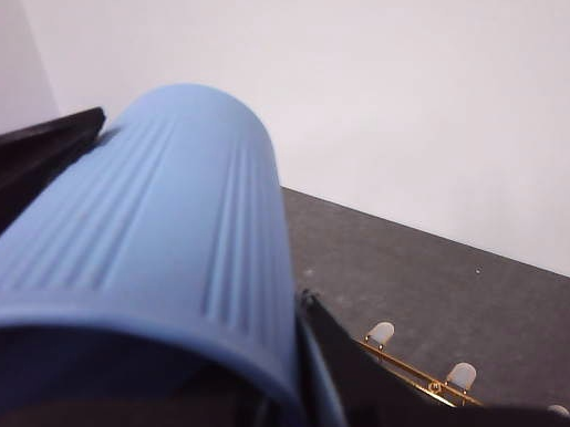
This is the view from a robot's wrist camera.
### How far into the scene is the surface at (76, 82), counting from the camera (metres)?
Roughly 1.258 metres.

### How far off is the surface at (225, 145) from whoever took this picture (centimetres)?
It's roughly 14.3 centimetres from the lens.

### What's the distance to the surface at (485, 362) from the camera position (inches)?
Depth: 24.2 inches.

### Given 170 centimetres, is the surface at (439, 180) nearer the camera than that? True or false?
true

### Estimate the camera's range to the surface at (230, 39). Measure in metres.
0.890 metres, roughly.

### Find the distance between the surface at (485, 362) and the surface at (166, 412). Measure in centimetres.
Looks like 63.7 centimetres.

